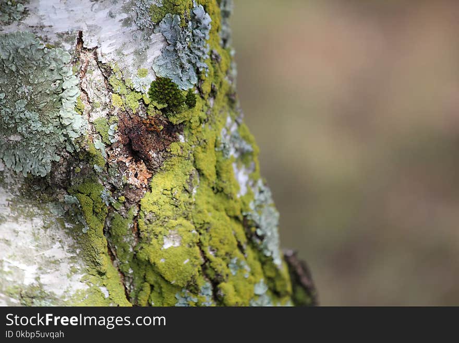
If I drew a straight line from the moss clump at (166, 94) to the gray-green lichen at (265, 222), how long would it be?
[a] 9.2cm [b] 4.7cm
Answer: [a] 9.2cm
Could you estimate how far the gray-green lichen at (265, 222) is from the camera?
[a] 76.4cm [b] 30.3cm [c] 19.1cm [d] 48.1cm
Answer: [b] 30.3cm
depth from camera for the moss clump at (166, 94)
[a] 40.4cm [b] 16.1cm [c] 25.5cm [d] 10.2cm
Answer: [c] 25.5cm
